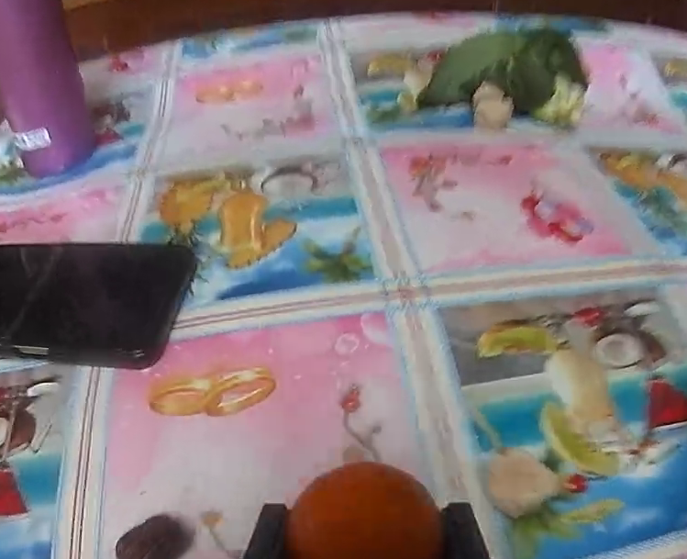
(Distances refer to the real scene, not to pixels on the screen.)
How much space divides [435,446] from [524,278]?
10.8 centimetres

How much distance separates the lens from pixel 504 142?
37.6 centimetres

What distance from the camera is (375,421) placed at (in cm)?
21.5

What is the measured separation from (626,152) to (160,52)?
16.27 inches

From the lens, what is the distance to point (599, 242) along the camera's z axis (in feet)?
0.960

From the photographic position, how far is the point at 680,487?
18.4cm

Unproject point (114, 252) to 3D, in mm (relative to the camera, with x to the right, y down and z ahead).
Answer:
(-121, -17, 283)

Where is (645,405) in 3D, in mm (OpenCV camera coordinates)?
(130, 50, 214)

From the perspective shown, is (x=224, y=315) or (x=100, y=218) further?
(x=100, y=218)

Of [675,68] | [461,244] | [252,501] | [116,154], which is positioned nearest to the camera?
[252,501]

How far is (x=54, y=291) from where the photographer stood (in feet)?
0.863

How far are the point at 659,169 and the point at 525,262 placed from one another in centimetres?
17.3

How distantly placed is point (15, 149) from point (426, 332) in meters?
0.370

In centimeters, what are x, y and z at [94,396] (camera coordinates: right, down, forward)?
(-11.1, 4.8, 22.9)

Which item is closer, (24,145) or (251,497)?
(251,497)

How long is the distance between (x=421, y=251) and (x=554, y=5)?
1141 mm

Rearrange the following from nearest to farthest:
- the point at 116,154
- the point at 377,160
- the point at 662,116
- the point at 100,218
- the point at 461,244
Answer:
the point at 461,244
the point at 100,218
the point at 377,160
the point at 116,154
the point at 662,116

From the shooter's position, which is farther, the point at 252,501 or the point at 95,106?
the point at 95,106

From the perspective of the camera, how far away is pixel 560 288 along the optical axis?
0.265 meters

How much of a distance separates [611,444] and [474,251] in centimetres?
12.4

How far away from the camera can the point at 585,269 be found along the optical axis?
27.6 centimetres

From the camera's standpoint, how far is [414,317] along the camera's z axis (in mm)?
254

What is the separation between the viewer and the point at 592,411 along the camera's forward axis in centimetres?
21.3
